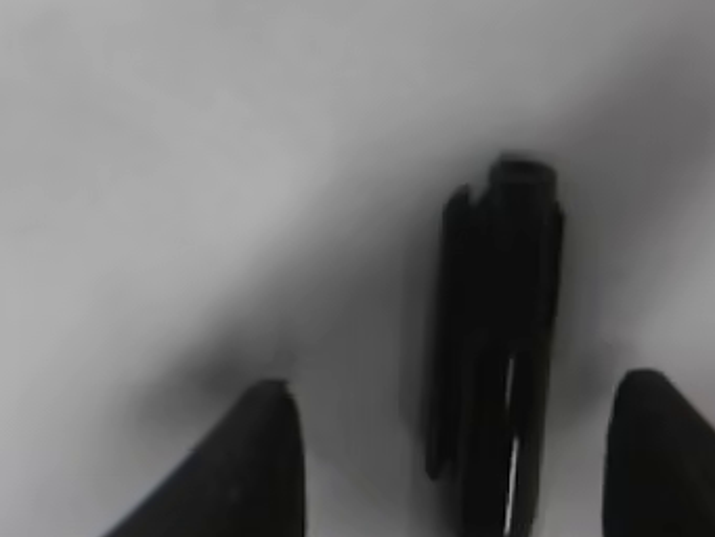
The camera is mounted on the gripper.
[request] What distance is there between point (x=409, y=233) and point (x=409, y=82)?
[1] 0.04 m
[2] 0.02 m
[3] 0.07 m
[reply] [2]
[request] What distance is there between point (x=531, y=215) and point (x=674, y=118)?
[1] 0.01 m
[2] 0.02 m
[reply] [2]
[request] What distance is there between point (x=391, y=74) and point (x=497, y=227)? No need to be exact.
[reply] 0.02 m
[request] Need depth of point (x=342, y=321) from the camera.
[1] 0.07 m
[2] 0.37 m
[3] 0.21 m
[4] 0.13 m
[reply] [4]
